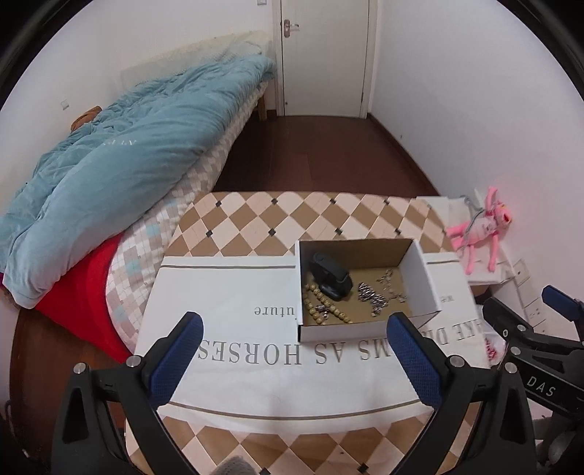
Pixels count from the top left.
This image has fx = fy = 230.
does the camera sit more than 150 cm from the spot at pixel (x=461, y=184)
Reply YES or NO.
NO.

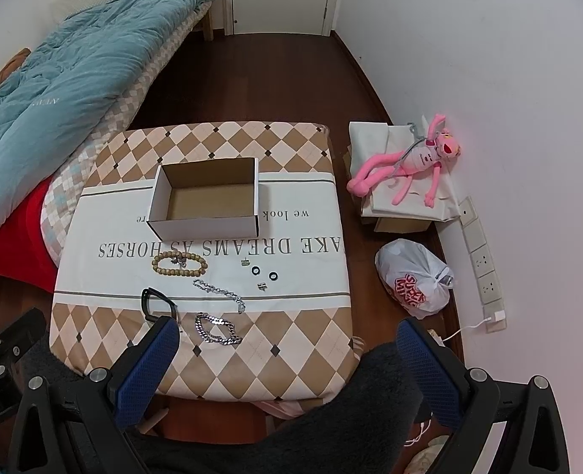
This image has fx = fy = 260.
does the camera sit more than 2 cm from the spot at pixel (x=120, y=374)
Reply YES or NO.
YES.

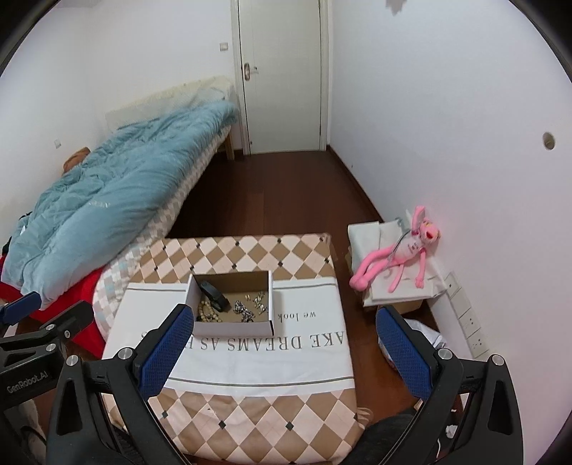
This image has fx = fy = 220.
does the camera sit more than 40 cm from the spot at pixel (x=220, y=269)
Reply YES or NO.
YES.

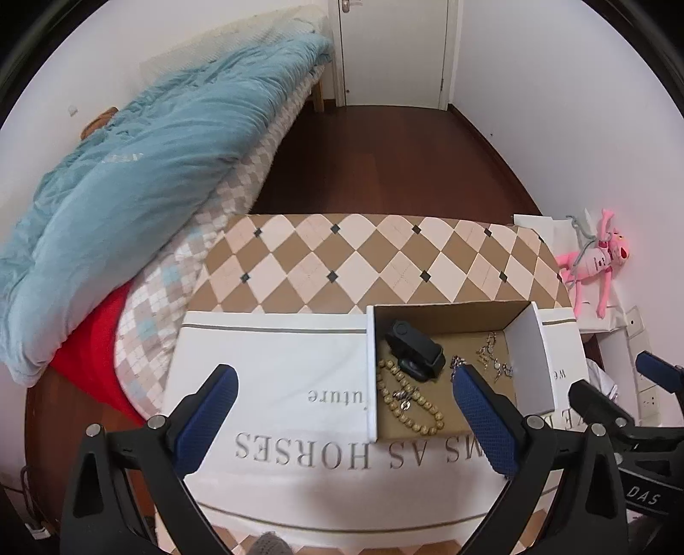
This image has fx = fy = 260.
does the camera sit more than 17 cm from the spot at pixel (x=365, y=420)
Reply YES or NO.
YES.

